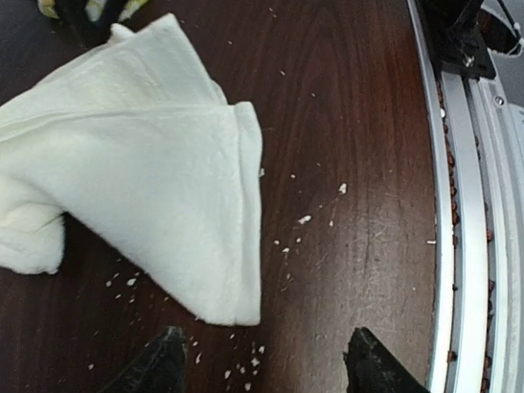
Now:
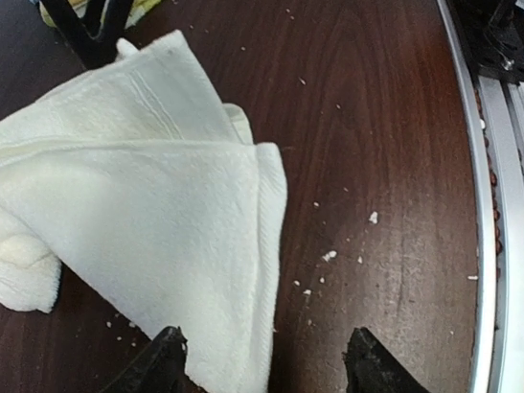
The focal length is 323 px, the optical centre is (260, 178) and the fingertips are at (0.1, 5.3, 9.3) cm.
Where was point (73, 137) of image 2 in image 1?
[77, 108]
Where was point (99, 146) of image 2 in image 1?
[102, 113]
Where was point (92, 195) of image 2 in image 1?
[97, 155]
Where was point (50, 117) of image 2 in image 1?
[56, 93]
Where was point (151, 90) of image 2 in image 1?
[149, 63]
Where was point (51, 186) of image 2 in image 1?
[60, 151]
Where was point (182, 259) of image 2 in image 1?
[178, 202]
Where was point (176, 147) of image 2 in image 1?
[169, 110]
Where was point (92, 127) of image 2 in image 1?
[95, 99]
